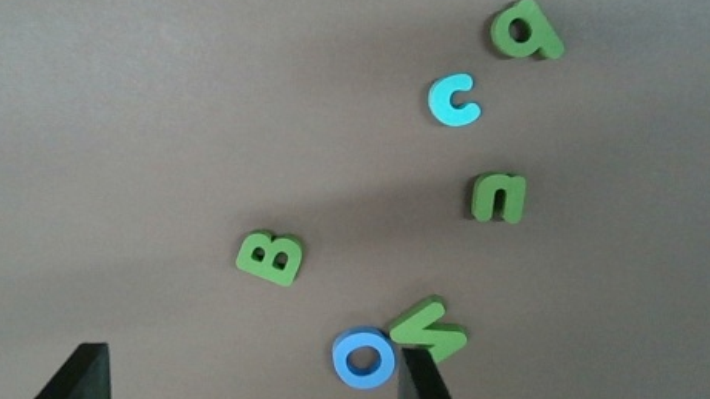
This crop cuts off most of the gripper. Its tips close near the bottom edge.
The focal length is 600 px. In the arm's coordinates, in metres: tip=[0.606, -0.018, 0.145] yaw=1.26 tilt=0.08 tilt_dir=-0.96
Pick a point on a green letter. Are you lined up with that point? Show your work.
Green letter: pixel (490, 184)
Spot straight below the gripper: (285, 238)
Gap right in the picture: about 0.101 m
Gap up in the picture: about 0.027 m
Picture right, in the arm's axes = (cos(yaw), sin(yaw)) = (cos(1.26), sin(1.26)) = (0.306, 0.952)
Picture up, in the arm's axes = (-sin(yaw), cos(yaw)) = (-0.952, 0.306)
Move = gap right * picture right + gap up * picture up = 0.101 * (0.306, 0.952) + 0.027 * (-0.952, 0.306) = (0.005, 0.104) m
New position = tip + move = (0.606, -0.018) + (0.005, 0.104) = (0.611, 0.086) m
Length of the move = sqrt(0.005^2 + 0.104^2) = 0.104 m
Lined up (within 0.02 m)? 0.104 >= 0.02, so no
